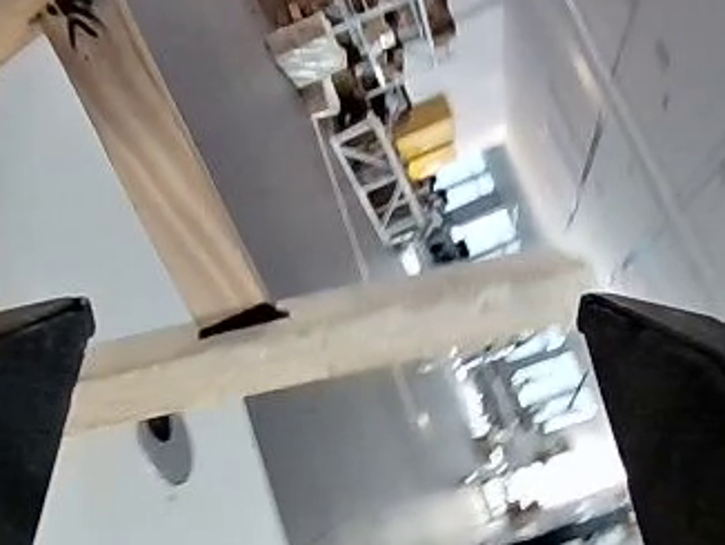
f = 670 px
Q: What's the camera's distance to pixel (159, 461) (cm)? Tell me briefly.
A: In camera coordinates, pixel (159, 461) has a depth of 35.4 centimetres.
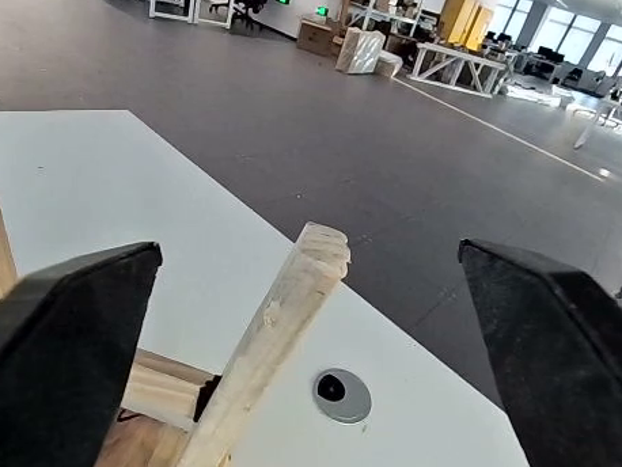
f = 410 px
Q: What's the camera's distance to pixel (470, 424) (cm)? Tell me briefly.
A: In camera coordinates, pixel (470, 424) has a depth of 36.8 centimetres.
